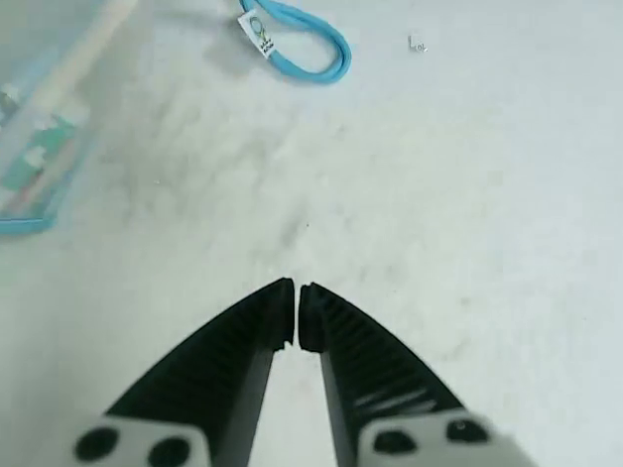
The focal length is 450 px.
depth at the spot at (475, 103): 0.31 m
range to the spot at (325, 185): 0.30 m
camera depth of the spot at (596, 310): 0.29 m
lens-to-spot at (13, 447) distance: 0.25 m
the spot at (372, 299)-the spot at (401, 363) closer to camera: the spot at (401, 363)
